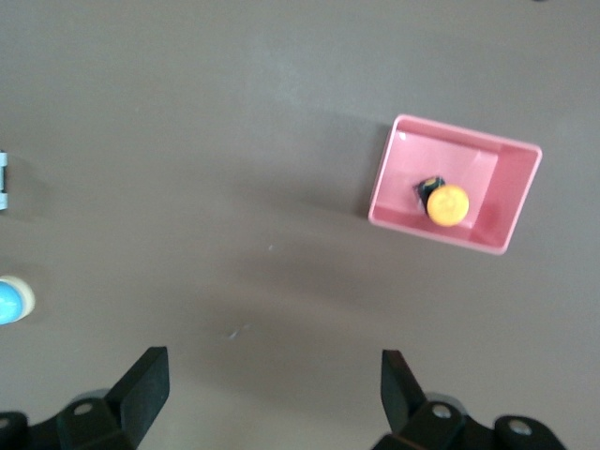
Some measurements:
<question>Tell me if point (234,246) is beyond 30 cm from the camera.</question>
<answer>Yes</answer>
<question>Estimate the true distance between point (549,134) and point (324,169). Reply in plain English.</question>
<answer>Roughly 25 cm.</answer>
<question>Check whether the distance from the camera to point (177,222) exceeds 100 cm.</question>
<answer>No</answer>
